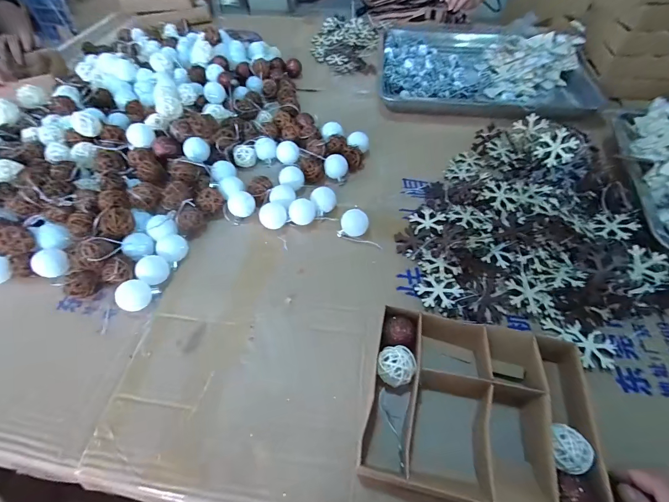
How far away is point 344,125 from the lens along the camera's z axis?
0.66 m

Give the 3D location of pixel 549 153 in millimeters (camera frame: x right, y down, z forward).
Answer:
(328, -148, 501)

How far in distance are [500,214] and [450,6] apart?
0.69m

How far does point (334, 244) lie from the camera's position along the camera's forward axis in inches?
18.78

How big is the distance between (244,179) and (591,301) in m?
0.52

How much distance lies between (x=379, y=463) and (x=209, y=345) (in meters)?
0.22

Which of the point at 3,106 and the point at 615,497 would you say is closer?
the point at 615,497

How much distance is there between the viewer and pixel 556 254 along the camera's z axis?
437 millimetres

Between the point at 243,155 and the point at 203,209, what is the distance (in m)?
0.13

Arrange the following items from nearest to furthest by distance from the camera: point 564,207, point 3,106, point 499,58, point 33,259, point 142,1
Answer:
point 33,259 < point 564,207 < point 3,106 < point 499,58 < point 142,1

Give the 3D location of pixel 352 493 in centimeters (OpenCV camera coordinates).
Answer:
(1.7, 22.2, 30.1)

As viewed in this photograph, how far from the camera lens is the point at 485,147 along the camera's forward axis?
1.861ft

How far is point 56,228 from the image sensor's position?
17.84 inches

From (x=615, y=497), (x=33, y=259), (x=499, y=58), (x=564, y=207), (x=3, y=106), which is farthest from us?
(x=499, y=58)

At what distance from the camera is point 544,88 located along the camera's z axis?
0.70 m

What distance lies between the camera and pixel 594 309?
1.355ft

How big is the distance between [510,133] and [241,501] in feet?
2.08

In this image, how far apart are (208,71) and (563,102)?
725 millimetres

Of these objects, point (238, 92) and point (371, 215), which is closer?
point (371, 215)

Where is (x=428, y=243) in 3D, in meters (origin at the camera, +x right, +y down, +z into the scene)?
(0.133, -0.011, 0.463)

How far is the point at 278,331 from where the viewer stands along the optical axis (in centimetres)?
39.7

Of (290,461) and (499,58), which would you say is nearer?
(290,461)

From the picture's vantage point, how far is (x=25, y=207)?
0.45m
